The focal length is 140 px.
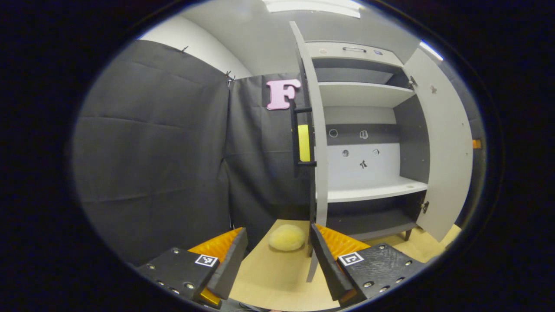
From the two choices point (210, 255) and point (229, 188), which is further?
point (229, 188)

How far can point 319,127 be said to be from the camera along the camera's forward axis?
180 mm

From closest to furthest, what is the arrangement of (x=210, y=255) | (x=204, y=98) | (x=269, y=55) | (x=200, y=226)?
(x=210, y=255), (x=200, y=226), (x=204, y=98), (x=269, y=55)

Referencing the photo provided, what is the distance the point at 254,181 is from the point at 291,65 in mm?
3142

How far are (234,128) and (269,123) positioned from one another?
0.281 meters

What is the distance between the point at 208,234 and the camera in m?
0.696

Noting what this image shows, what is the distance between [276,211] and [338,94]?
927 millimetres

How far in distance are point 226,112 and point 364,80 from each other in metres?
1.059

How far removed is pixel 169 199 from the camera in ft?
1.741

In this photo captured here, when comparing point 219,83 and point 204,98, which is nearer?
point 204,98

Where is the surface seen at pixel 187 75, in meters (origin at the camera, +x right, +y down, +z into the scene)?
(-0.627, -0.654, 0.641)

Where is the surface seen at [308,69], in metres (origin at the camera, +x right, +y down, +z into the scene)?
(0.051, -0.164, 0.181)

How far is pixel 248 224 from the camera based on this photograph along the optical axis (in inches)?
38.41

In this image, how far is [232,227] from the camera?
3.129ft

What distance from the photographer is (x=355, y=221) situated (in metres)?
0.532

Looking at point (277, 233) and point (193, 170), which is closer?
point (277, 233)

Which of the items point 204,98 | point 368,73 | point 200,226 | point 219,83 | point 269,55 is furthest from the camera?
point 269,55

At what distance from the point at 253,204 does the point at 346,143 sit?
0.783m

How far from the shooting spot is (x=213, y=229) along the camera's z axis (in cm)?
74.8

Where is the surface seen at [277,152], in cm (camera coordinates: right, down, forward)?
(-0.1, -4.1, 94.5)

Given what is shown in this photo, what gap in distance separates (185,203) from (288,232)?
586 millimetres

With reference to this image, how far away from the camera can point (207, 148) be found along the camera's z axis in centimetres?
84.1

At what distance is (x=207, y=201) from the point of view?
767mm
